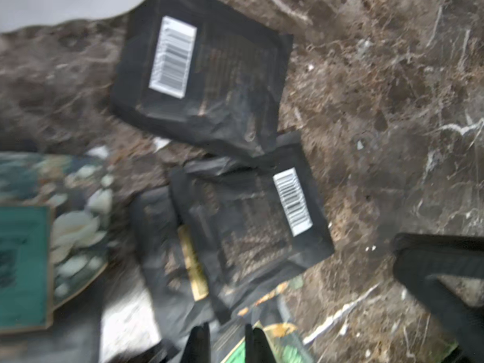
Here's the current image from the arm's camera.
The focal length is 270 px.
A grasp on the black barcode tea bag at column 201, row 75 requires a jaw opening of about 8.6 centimetres.
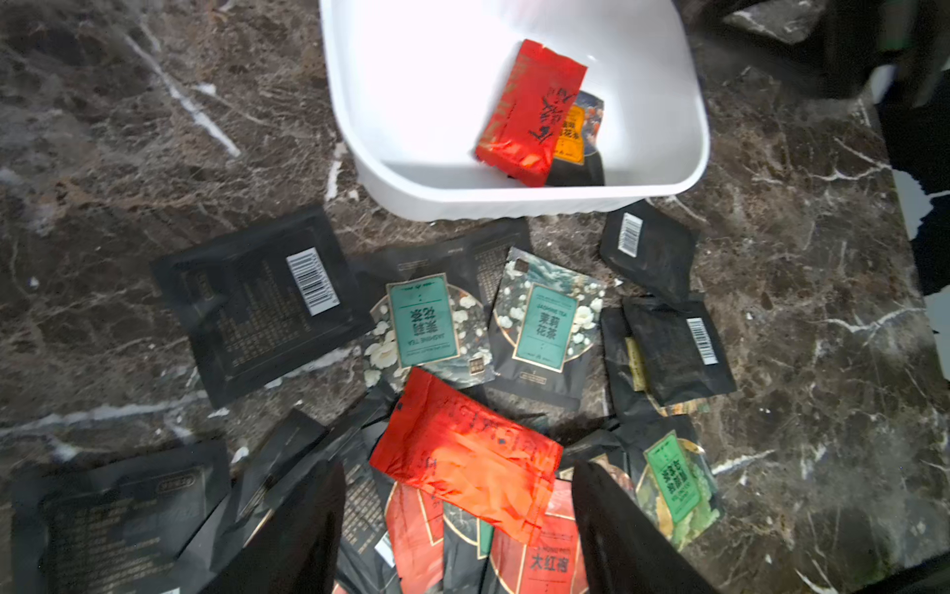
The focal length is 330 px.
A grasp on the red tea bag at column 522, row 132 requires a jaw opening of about 4.8 centimetres.
